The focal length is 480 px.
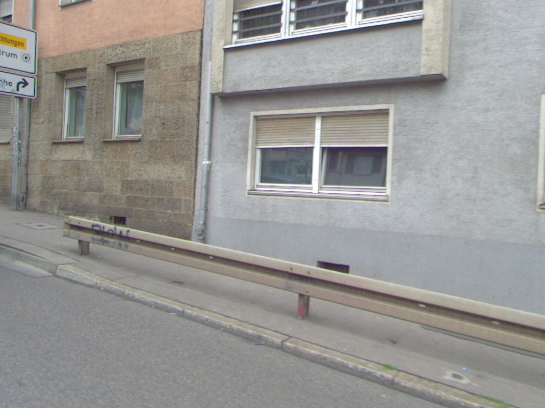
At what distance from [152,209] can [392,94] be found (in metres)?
5.18

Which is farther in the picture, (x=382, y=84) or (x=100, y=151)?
(x=100, y=151)

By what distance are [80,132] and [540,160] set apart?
10.1 metres

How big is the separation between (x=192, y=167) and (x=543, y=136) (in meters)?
5.77

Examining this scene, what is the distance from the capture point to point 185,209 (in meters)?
9.00

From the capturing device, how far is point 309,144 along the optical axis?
7600 millimetres

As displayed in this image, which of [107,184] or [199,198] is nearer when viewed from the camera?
[199,198]

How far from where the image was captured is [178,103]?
29.9 feet

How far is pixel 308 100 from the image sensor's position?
7480 millimetres

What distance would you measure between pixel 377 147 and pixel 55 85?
815 cm

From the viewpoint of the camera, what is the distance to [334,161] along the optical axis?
7357 mm

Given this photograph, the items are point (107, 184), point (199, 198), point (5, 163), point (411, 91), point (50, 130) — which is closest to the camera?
point (411, 91)

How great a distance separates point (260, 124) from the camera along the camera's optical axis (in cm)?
818

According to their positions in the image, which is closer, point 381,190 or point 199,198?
point 381,190

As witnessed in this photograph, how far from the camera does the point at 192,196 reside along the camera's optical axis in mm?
8886

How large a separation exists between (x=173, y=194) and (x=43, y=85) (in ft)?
16.5

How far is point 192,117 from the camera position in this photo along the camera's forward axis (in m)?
8.88

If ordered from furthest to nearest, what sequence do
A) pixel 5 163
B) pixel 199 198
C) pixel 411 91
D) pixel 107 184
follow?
pixel 5 163, pixel 107 184, pixel 199 198, pixel 411 91

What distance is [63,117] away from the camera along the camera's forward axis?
38.4 ft

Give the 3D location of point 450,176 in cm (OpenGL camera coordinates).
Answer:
(234, 35, -613)

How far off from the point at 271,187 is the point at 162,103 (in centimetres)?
294

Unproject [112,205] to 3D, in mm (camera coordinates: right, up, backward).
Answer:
(-3252, -20, -10255)

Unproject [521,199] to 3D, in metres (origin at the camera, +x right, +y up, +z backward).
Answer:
(3.03, 0.05, -5.62)
